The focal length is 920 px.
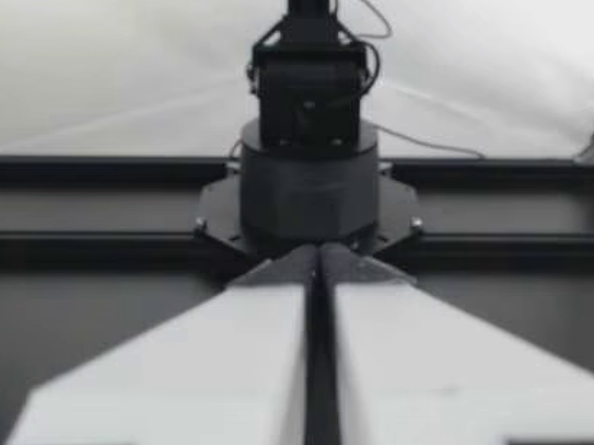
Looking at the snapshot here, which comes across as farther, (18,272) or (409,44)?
(409,44)

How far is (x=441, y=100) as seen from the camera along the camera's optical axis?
0.979 meters

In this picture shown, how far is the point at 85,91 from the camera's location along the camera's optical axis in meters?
0.999

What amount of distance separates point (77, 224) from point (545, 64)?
1.607 feet

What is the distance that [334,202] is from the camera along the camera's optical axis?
75.8 cm

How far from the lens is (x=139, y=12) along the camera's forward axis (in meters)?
0.969

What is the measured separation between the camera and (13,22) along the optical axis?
95.5 cm

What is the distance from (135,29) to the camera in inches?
38.44

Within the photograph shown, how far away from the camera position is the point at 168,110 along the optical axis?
3.350 feet

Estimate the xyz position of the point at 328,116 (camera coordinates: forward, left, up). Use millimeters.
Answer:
(715, -25, 82)

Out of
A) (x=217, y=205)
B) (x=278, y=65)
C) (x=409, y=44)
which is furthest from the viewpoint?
(x=409, y=44)

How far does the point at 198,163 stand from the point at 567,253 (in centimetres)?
37.6

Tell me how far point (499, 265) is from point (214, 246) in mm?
241

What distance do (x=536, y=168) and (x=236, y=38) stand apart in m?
0.347

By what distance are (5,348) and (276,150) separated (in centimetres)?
25.6

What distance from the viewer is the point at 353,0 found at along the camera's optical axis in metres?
0.960

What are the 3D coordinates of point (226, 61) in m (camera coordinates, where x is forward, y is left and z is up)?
(1.006, 0.077, 0.175)

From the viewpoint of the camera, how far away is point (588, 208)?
867mm

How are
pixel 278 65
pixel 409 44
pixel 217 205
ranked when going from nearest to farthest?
pixel 278 65, pixel 217 205, pixel 409 44

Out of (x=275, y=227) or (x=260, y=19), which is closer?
(x=275, y=227)

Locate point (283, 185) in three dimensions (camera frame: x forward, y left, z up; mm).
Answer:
(748, 10, 30)

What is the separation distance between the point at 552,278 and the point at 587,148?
0.241 metres

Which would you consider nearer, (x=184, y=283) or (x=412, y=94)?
(x=184, y=283)
